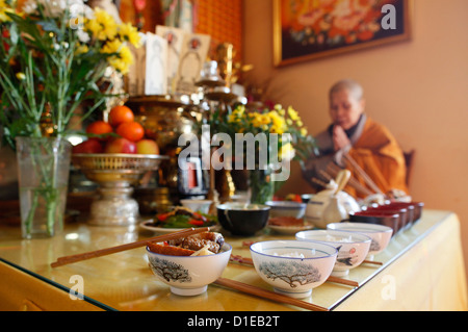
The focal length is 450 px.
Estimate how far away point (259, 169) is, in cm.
116.7
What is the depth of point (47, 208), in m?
0.897
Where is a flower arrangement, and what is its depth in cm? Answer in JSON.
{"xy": [267, 127], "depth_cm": 115.6}
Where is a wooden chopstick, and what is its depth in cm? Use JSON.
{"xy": [126, 246], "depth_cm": 64.0}
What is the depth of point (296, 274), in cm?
56.7
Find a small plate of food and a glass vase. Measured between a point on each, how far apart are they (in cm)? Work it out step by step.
Small plate of food: at (180, 221), depth: about 90.5 cm
Glass vase: at (43, 184), depth: about 89.1 cm
Gap in the image plane: about 28.1 cm
Depth gap = 90.5 - 89.1 = 1.4 cm
Distance = sqrt(gap in the image plane^2 + depth gap^2) = sqrt(28.1^2 + 1.4^2) = 28.1 cm
